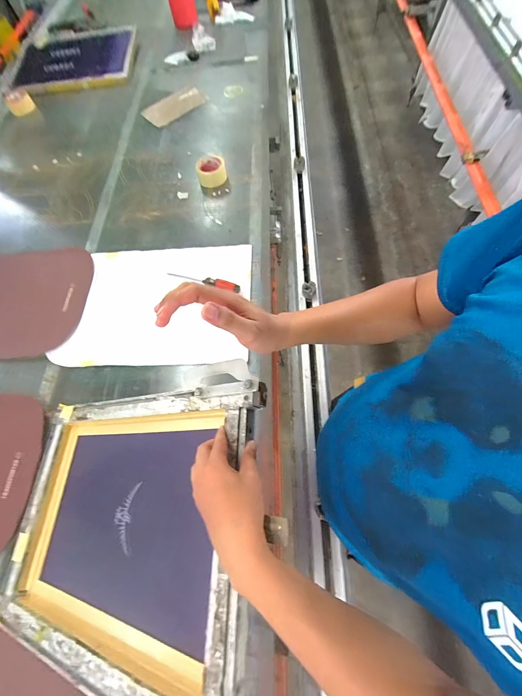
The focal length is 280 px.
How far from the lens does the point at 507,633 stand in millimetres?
167

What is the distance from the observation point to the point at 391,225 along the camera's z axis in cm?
171.1

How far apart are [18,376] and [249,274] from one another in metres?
0.67

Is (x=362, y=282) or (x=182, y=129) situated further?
(x=362, y=282)

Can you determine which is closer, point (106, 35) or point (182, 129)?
point (182, 129)

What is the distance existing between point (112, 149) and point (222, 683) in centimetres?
150.8

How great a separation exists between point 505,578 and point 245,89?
4.797 feet

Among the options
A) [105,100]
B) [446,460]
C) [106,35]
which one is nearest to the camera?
[446,460]

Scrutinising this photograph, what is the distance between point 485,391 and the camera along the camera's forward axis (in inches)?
8.08

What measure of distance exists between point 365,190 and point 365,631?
2109 millimetres

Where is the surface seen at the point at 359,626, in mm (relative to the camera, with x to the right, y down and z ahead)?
(95, 270, 270)

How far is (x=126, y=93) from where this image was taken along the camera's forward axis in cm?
113.8

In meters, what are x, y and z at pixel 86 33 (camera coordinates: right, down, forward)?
(-0.827, -1.489, 1.299)

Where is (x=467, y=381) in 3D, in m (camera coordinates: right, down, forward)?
(0.162, 0.026, 0.218)

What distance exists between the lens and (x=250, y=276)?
78.5 centimetres

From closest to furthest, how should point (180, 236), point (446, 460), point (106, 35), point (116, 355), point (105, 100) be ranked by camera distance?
point (446, 460) < point (116, 355) < point (180, 236) < point (105, 100) < point (106, 35)

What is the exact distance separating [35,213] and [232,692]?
129.5 centimetres

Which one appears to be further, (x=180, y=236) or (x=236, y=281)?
(x=180, y=236)

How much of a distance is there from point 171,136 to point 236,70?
468mm

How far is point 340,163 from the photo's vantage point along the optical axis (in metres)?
1.98

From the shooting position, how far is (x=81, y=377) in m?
0.71

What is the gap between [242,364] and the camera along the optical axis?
39.0 centimetres

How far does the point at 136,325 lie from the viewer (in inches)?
30.14
